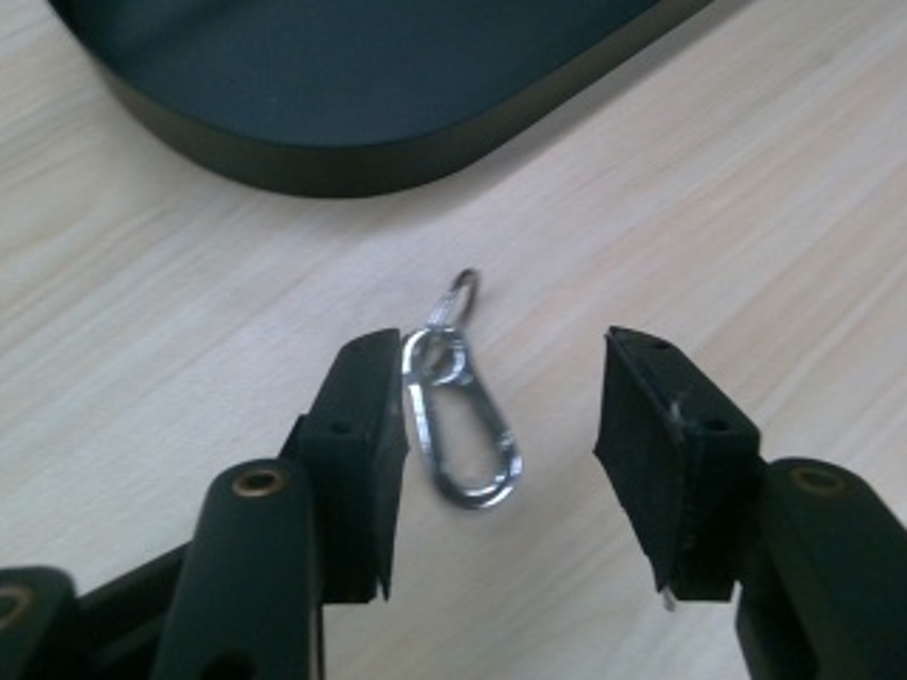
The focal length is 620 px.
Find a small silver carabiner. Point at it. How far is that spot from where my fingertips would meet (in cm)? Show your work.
Where the fingertips would meet: pixel (497, 381), depth ≈ 11.4 cm
Small silver carabiner: pixel (437, 364), depth ≈ 16.5 cm
Forward = object depth − fingertip depth = 16.5 − 11.4 = 5.1 cm
Right of the fingertips ≈ -1.2 cm
Down from the fingertips ≈ -0.1 cm
Straight-line distance = √(forward² + right² + down²) = √(5.1² + (-1.2)² + (-0.1)²) = 5.2 cm
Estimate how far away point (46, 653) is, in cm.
5.1
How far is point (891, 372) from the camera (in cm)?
18.1
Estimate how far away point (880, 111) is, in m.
0.20
